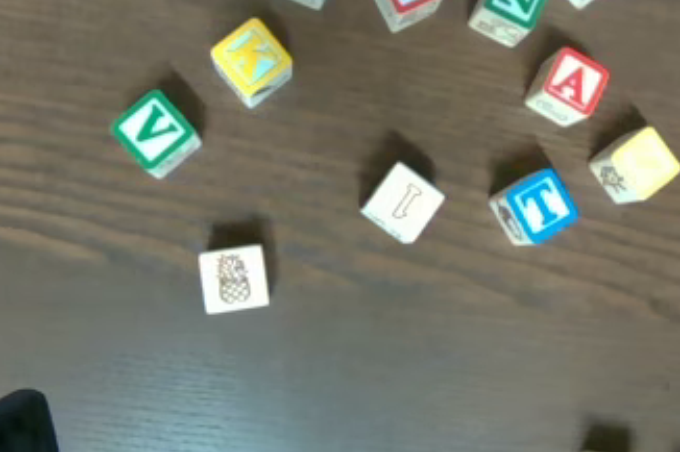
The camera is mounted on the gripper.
> If a laser dot intended for the yellow block @ 645,161 fell on the yellow-topped cube @ 251,59, would the dot be off to the left or right of where it should be?
left
> Reading the objects left to right like words in a sentence, does the yellow block @ 645,161 come before or after the yellow-topped cube @ 251,59?
after
> If y counts upward from the bottom of the image, does max(y of the yellow-topped cube @ 251,59, y of the yellow block @ 645,161) equal the y of the yellow-topped cube @ 251,59?
yes
